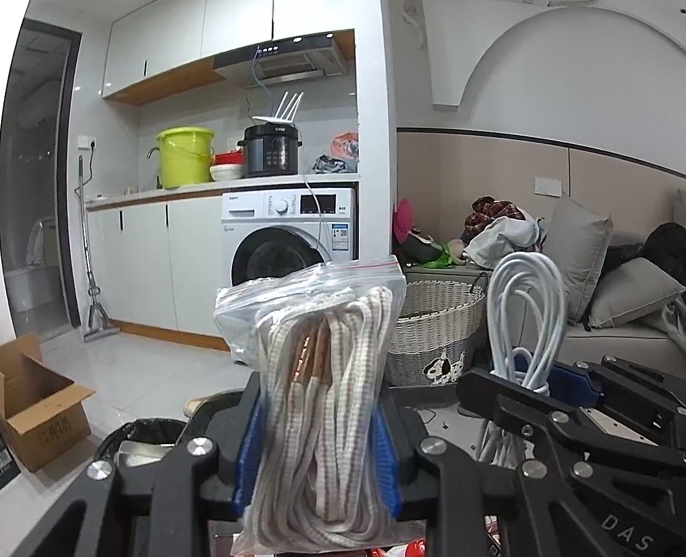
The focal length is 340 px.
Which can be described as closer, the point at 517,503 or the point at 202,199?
the point at 517,503

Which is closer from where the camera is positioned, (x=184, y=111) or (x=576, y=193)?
(x=576, y=193)

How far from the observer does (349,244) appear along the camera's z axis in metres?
1.371

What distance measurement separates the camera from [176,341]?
176.1cm

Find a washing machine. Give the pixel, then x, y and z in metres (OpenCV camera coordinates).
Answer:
(290, 243), at (-0.207, -0.138, 1.337)

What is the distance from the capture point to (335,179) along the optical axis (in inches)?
53.79

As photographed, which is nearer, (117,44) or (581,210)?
(581,210)

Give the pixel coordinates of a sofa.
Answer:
[617, 345]

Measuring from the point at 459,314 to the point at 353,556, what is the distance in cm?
99.8

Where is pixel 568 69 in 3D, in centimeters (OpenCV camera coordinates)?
(137.2, -125.6, 142.8)

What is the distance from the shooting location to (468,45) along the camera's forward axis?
1.518 m

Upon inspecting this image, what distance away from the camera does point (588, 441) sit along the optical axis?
0.081m

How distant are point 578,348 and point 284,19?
199.2 cm

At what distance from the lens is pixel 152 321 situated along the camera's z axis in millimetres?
1774

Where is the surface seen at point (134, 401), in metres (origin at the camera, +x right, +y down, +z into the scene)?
(-0.857, 0.505, 1.163)

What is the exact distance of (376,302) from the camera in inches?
4.63

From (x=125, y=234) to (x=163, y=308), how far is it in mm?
506

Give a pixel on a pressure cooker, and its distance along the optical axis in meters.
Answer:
(271,149), 1.440 meters

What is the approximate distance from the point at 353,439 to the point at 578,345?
1308 mm

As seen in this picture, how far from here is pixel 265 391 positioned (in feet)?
0.343
